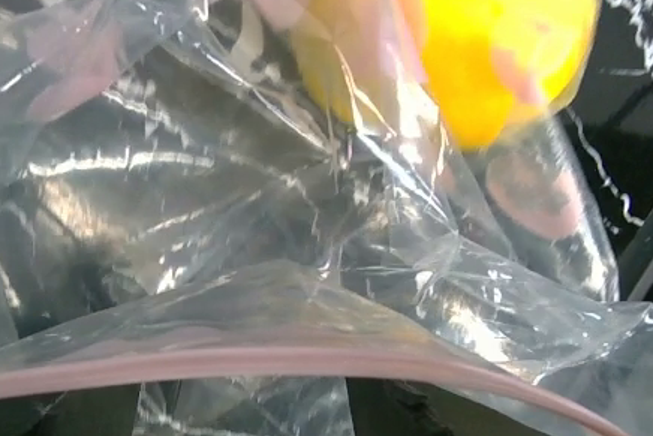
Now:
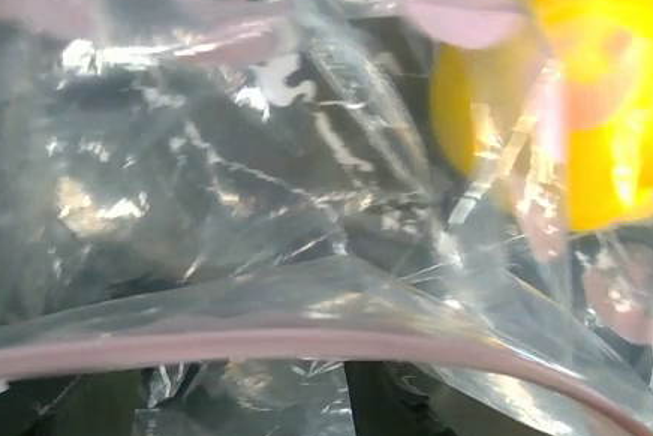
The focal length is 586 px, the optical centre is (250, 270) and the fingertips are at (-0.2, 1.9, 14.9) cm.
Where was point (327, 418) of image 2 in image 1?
[308, 386]
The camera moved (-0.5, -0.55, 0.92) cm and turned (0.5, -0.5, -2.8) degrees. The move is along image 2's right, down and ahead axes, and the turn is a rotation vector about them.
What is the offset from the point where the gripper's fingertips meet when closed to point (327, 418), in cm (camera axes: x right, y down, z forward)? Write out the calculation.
Same point in image 1: (308, 386)
Lens distortion: small
Without the rotation = (308, 386) rotated by (-0.5, 0.5, 2.8) degrees = (307, 394)
Parallax in y = 394 - 418 = -24 px
Pixels from centre = 394 - 270 = 124 px
Depth = (focal length × move down - pixels from centre × move ahead) / parallax = (586 × (-0.55) - 124 × 0.92) / (-24) = (-322.3 - 114.08) / (-24) = -436.38 / (-24) = 18.2 cm
Right of the camera = (x - centre x) × depth / focal length = (327 - 250) × 18.2 / 586 = 2.4 cm
Down from the camera = (y - centre y) × depth / focal length = (418 - 270) × 18.2 / 586 = 4.6 cm
Offset = (right, down, depth) - fingertips = (2.4, 4.6, 18.2) - (-0.2, 1.9, 14.9) = (2.6, 2.7, 3.3) cm
Between the fingers? no
